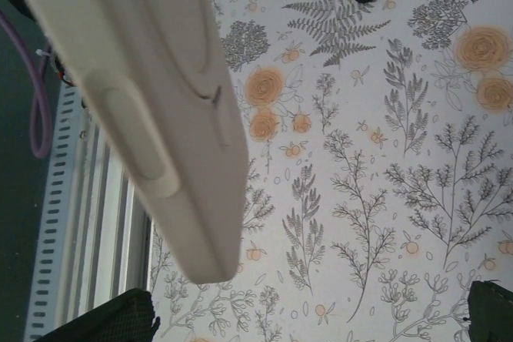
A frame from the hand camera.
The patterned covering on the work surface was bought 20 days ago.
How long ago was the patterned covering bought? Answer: 20 days ago
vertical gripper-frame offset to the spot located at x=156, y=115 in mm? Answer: up 58
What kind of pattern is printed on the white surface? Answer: Flowers and leafy sprigs
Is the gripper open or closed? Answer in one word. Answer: Open
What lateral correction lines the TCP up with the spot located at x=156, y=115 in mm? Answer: left 28
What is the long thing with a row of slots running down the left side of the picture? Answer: A slotted metal rail
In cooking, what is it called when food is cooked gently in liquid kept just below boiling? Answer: Simmering
